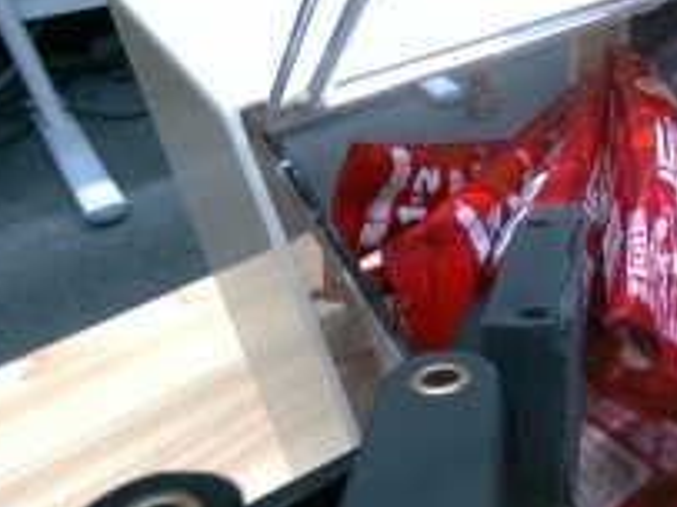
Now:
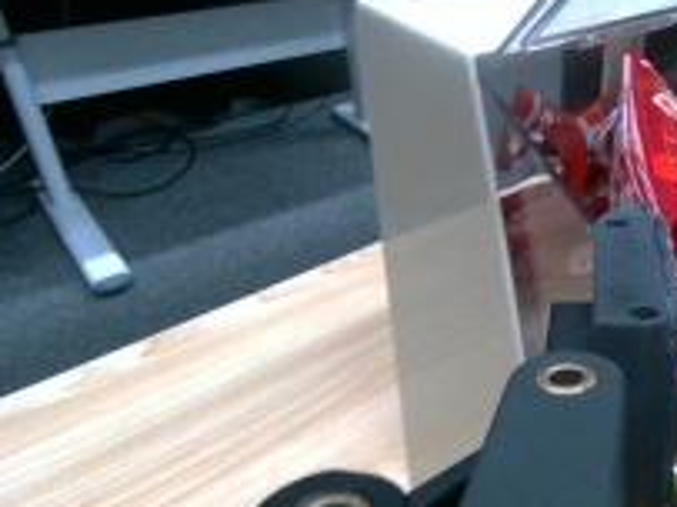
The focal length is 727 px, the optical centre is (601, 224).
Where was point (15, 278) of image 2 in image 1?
[9, 205]
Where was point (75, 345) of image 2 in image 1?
[69, 278]
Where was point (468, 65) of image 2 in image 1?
[230, 123]
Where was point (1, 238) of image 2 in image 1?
out of view
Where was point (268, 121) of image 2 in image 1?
hidden
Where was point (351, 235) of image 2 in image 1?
hidden
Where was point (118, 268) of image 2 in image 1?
[113, 197]
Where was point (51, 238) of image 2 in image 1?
[46, 163]
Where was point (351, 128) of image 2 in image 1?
hidden
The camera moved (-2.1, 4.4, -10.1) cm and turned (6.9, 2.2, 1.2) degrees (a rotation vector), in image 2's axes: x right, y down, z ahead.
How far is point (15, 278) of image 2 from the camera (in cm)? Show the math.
Same point in image 1: (9, 205)
Lens distortion: too large to triangulate
Depth by eye: about 141.7 cm
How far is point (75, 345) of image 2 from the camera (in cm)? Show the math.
Same point in image 1: (69, 278)
Lens distortion: small
Without the rotation = (69, 278) rotated by (-6.9, -2.2, -1.2) degrees = (17, 382)
Shift in x = 17 - 75 = -58 px
Pixels from centre = 17 - 601 = -584 px
Depth = (focal length * move right - pixels from centre * move ahead) / shift = (727 * (-2.1) - (-584) * (-10.1)) / (-58) = (-1526.7 - 5898.4) / (-58) = -7425.1 / (-58) = 128.0 cm
